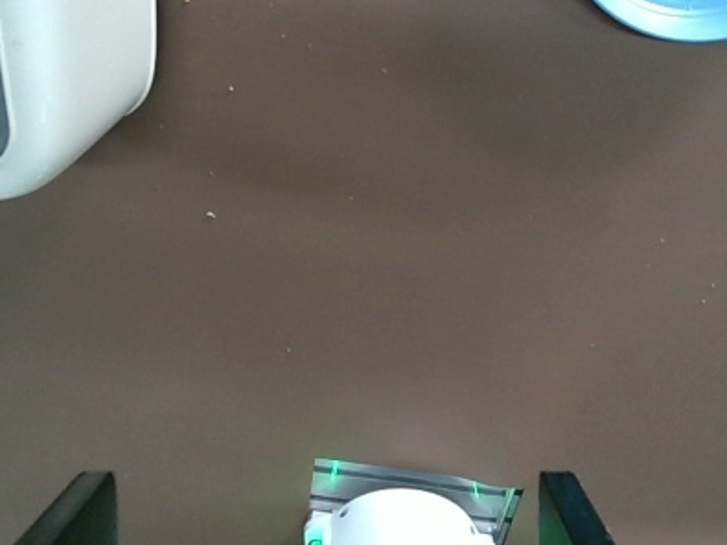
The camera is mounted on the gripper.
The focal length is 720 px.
Operator: What distance separates the surface at (x=652, y=385) from the camera?
Robot: 608 millimetres
Operator: Tell me the distance from the viewpoint to the surface at (x=530, y=6).
Robot: 447 millimetres
Operator: Range to the surface at (x=398, y=418)?
Robot: 641 millimetres
Operator: Of the surface at (x=637, y=413) and the surface at (x=724, y=98), which lies nearer to the camera?
Robot: The surface at (x=724, y=98)
Operator: Report the point-to-point distance between the surface at (x=724, y=98) and the surface at (x=438, y=131).
Robot: 196 millimetres
Operator: Say the depth of the surface at (x=676, y=291).
Robot: 557 millimetres
Operator: Please verify whether the lens is less than 1000 millimetres from the surface at (x=438, y=131).
Robot: Yes
